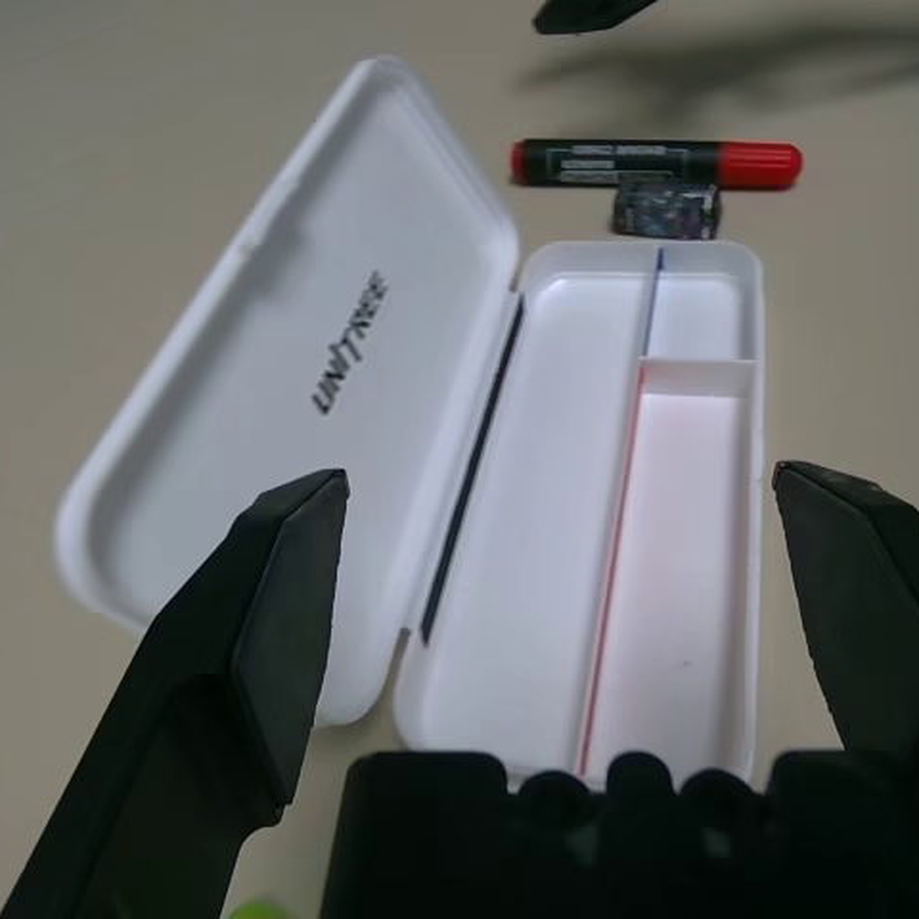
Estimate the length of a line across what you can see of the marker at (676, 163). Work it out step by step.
Physical span ≈ 12.7 cm
Edge pixels: (511, 161), (800, 166)
Apparent span = √((800 - 511)² + (166 - 161)²) = 289 px
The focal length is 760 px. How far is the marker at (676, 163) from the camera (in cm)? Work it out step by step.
Distance = focal length · physical span / apparent span = 760 · 12.7 / 289 = 33.4 cm
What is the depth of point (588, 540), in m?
0.220
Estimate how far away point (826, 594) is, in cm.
10.2
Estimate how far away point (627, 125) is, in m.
0.371
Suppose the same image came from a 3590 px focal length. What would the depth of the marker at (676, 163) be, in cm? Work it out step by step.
Distance = focal length · physical span / apparent span = 3590 · 12.7 / 289 = 157.8 cm
